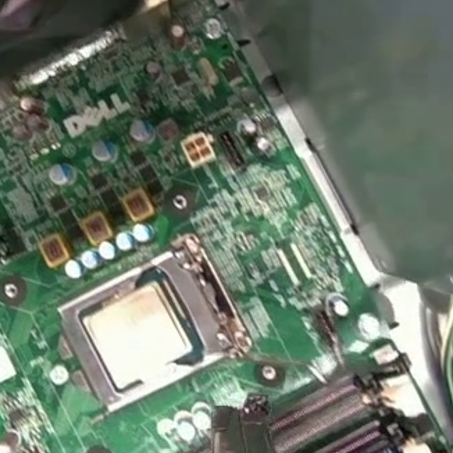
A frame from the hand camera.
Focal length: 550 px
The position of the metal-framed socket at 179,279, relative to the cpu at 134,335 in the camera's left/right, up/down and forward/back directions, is 0.02m to the right, 0.02m up and 0.00m forward.
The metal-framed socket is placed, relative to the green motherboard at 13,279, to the right in this shot.
